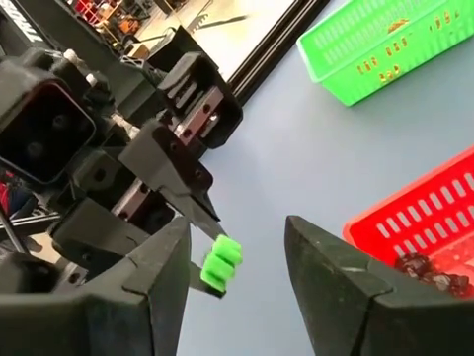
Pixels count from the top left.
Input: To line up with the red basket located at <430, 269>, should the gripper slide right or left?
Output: right
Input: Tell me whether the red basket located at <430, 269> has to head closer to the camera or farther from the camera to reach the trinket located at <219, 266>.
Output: closer
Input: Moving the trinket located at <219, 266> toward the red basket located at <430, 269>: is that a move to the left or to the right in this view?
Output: right
